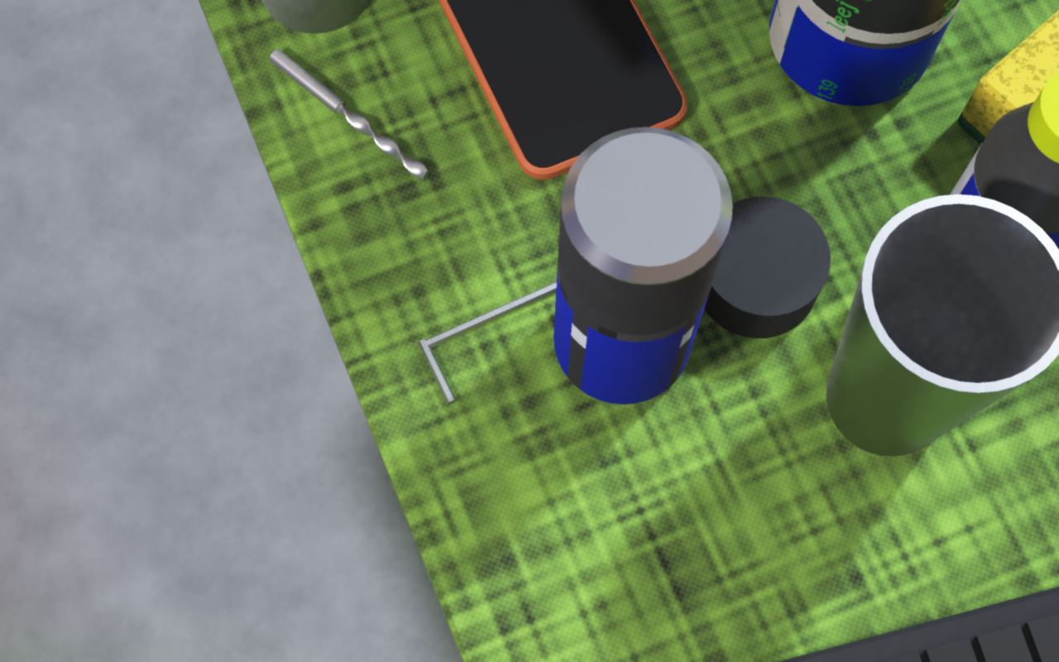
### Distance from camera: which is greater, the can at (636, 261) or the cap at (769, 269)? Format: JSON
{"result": "cap"}

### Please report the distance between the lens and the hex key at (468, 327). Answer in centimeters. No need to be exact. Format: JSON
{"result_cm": 59}

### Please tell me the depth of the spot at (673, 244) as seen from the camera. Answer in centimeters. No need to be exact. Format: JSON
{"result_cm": 46}

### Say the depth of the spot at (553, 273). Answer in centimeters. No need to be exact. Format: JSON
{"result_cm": 60}

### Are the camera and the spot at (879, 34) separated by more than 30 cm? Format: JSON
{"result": true}

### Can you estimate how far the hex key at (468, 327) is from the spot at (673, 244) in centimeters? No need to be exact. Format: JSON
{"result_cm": 15}

